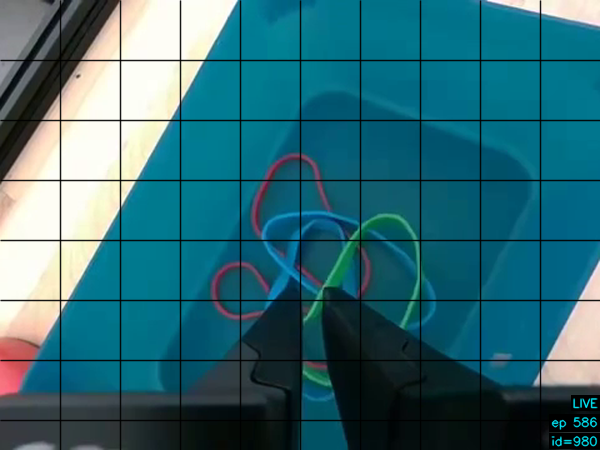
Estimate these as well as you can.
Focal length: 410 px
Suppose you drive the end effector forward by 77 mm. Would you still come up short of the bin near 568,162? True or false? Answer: false
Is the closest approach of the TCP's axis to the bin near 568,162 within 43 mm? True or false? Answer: false
